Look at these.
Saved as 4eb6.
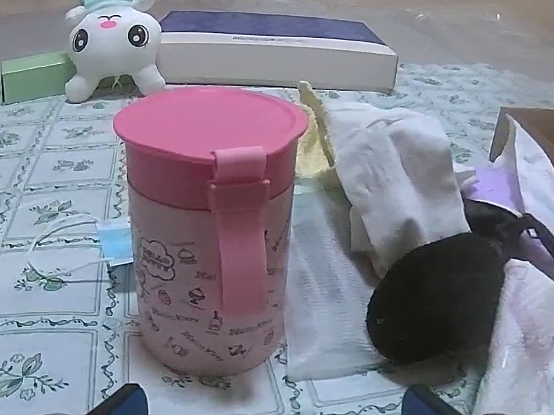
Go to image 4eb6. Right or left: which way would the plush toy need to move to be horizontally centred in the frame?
right
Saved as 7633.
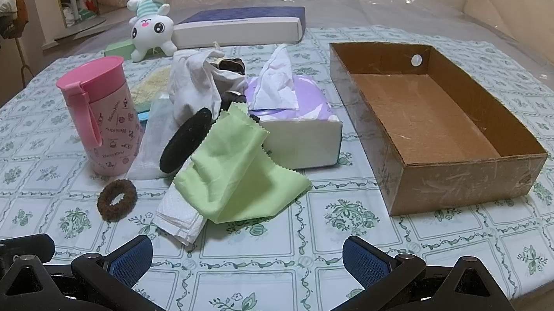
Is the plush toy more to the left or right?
left
